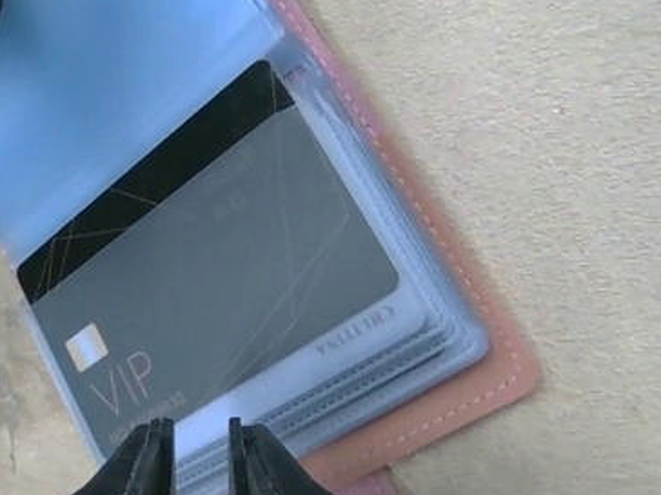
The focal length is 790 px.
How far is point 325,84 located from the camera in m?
0.165

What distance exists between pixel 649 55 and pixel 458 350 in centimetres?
6.2

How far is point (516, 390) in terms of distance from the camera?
0.521 ft

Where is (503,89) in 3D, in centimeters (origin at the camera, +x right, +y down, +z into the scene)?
(3.2, -3.0, 15.8)

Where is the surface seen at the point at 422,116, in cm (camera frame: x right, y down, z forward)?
(1.8, -2.6, 16.4)

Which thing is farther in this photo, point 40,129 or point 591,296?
point 40,129

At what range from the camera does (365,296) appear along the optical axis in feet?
0.506

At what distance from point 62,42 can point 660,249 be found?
0.440 ft

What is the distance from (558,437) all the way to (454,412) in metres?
0.020

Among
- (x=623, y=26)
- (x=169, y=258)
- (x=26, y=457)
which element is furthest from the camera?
(x=26, y=457)

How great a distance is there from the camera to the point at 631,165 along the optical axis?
15.2cm

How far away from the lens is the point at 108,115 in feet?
0.586

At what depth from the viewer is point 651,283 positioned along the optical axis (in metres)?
0.152

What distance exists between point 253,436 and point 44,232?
3.56 inches

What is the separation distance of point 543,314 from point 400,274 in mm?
30

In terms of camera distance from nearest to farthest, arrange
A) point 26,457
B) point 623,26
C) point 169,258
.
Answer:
point 623,26 → point 169,258 → point 26,457

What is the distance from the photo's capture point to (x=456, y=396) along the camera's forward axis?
16.2 centimetres

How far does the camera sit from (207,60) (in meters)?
0.168

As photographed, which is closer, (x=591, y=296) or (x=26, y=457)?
(x=591, y=296)

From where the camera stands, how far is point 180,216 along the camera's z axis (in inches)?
6.65

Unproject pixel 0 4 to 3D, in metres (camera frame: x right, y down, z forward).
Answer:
(-0.080, -0.060, 0.184)

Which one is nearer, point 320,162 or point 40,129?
point 320,162

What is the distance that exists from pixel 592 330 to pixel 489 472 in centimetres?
3.6
